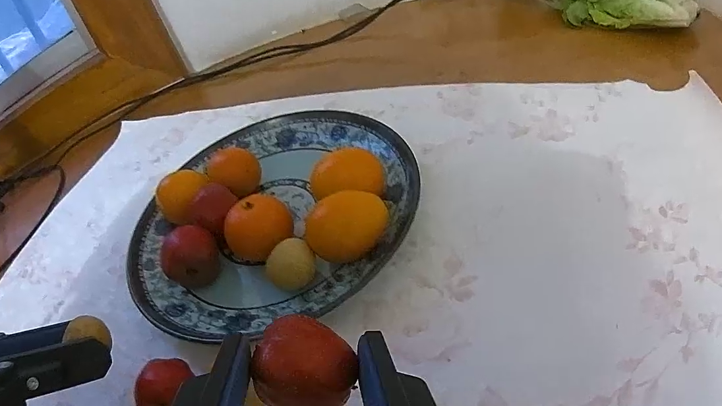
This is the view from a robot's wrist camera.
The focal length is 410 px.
With the gripper opened to 0.013 metres, will the yellow fruit seen at <292, 264> fit between the fingers?
A: No
B: Yes
A: No
How do the orange seen at <259, 223> and the blue-patterned plate compare, which is closer to the camera?
A: the blue-patterned plate
B: the orange
B: the orange
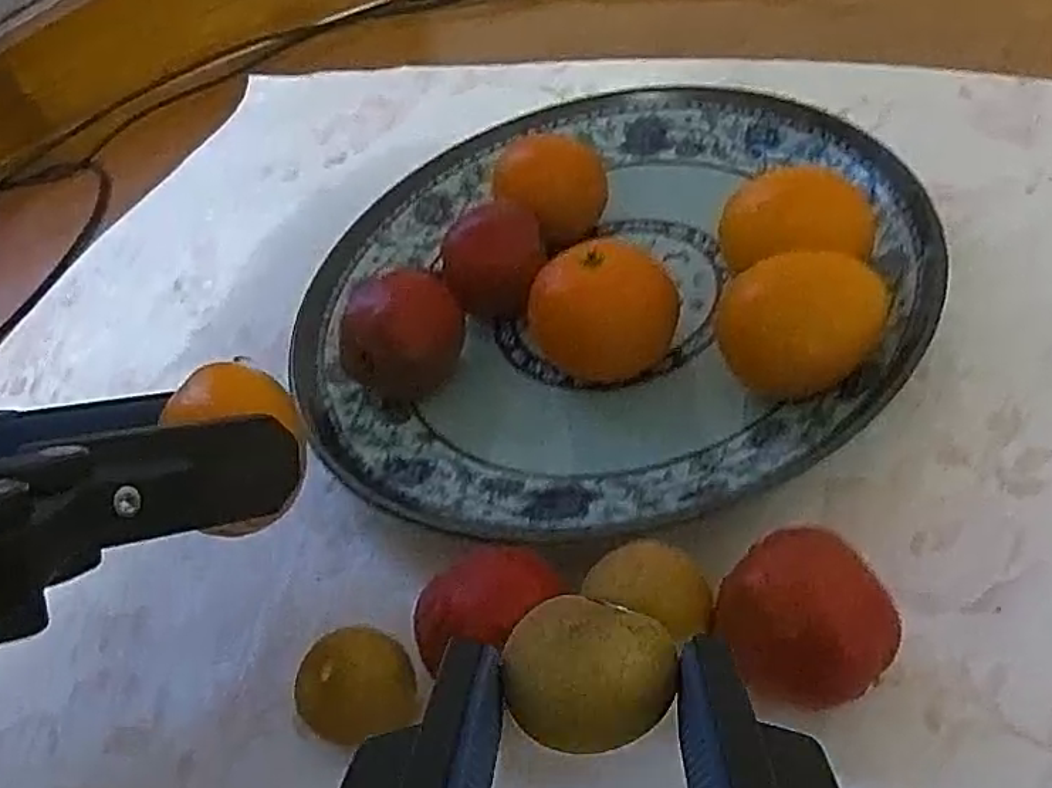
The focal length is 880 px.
With the gripper opened to 0.05 metres, will the orange seen at <604, 307> fit between the fingers?
A: Yes
B: No
A: Yes
How do the orange seen at <604, 307> and the yellow fruit seen at <643, 575> compare, which is closer to the camera?
A: the orange
B: the yellow fruit
B: the yellow fruit
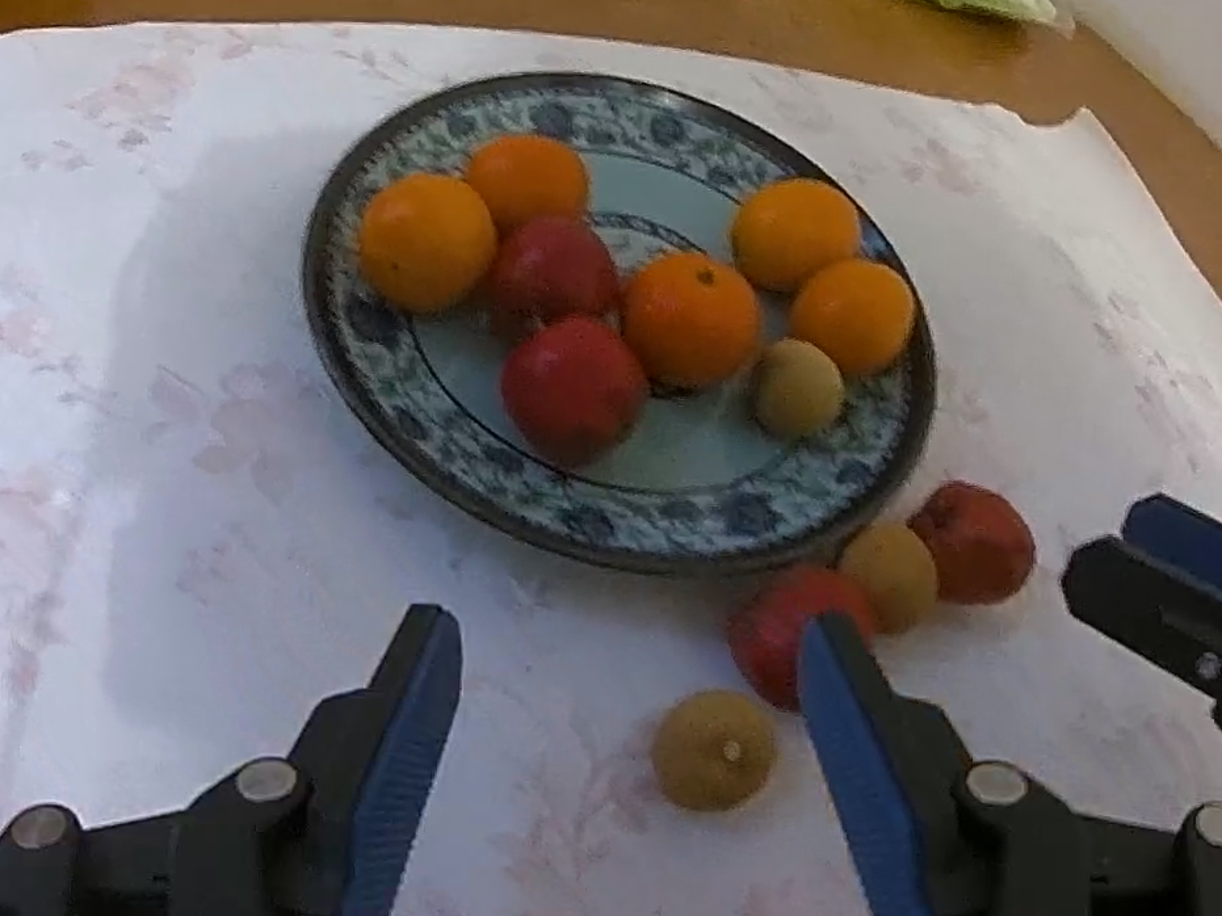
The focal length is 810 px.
With the gripper opened to 0.02 metres, will the round orange seen at <428, 242> fit between the fingers?
A: Yes
B: No
B: No
How do the brown fruit seen at <712, 751> and the round orange seen at <428, 242> compare, which is closer to the camera?
A: the round orange
B: the brown fruit
B: the brown fruit
